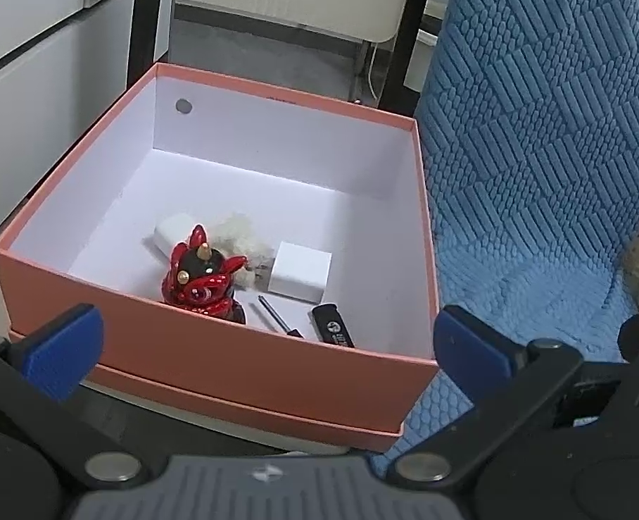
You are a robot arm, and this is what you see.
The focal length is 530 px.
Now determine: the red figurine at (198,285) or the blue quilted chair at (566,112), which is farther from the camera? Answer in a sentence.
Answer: In terms of distance to the camera, between the red figurine at (198,285) and the blue quilted chair at (566,112) the larger belongs to the blue quilted chair.
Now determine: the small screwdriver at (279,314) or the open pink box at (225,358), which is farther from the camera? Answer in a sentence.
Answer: In terms of distance to the camera, between the small screwdriver at (279,314) and the open pink box at (225,358) the larger belongs to the small screwdriver.
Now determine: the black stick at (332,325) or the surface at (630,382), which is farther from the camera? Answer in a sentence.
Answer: In terms of distance to the camera, between the black stick at (332,325) and the surface at (630,382) the larger belongs to the black stick at (332,325).
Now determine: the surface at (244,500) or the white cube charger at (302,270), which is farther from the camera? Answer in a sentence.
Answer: In terms of distance to the camera, between the surface at (244,500) and the white cube charger at (302,270) the larger belongs to the white cube charger at (302,270).
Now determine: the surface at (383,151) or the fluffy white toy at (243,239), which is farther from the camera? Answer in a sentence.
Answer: In terms of distance to the camera, between the surface at (383,151) and the fluffy white toy at (243,239) the larger belongs to the surface at (383,151).
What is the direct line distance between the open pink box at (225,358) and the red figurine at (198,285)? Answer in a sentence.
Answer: The estimated distance from the red figurine at (198,285) to the open pink box at (225,358) is 7.9 cm.
